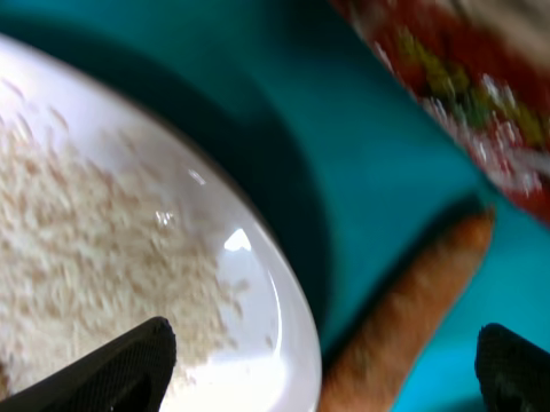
If the carrot were pushed sideways toward the image's nearest edge, would it go right or left?
right
If the carrot gets towed away from the middle of the image, which side goes first, left or right?
right
